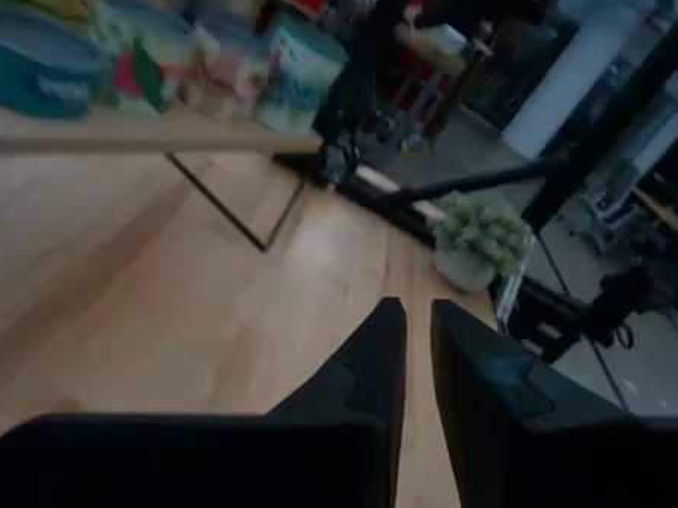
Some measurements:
<question>How far forward of the tool tip is the small blue-grey-topped can @ (36, 68), along the tool axis in centimeters?</question>
<answer>~16.9cm</answer>
<question>How far is the small blue-grey-topped can @ (36, 68) displaced vertically from the end effector's aim, in the end effector frame in centimeters?</question>
<answer>5.4cm up</answer>
<question>Lateral offset, tool tip to the small blue-grey-topped can @ (36, 68) in centimeters?</question>
<answer>19.0cm to the left</answer>
